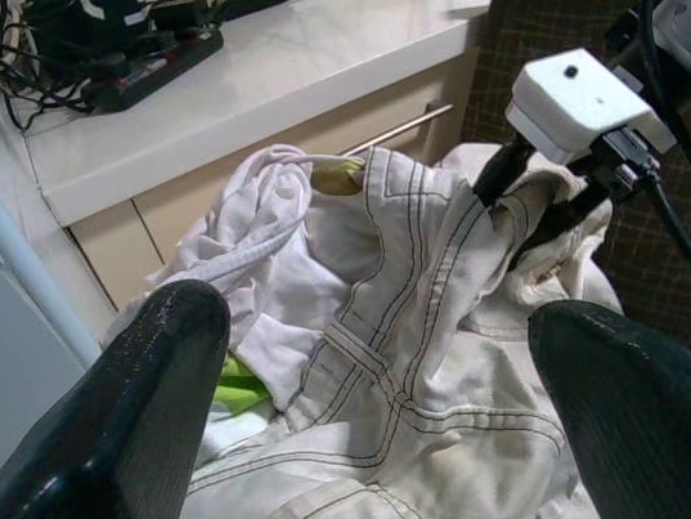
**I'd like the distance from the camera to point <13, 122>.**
0.592 meters

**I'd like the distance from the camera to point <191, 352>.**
0.079 meters

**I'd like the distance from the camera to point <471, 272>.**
0.259 meters

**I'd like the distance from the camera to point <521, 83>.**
0.234 meters

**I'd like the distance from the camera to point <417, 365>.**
0.247 meters

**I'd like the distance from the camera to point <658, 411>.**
0.067 meters

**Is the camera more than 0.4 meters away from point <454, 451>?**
no

